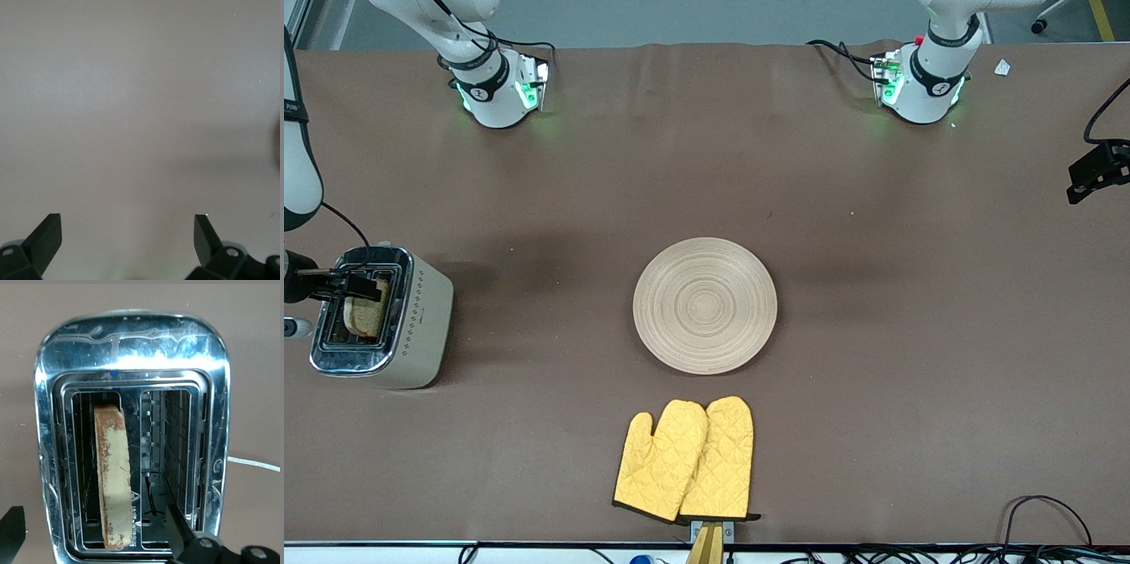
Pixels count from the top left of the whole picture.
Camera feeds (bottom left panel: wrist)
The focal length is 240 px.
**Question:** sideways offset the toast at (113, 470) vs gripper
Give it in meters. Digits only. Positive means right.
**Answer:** +0.012

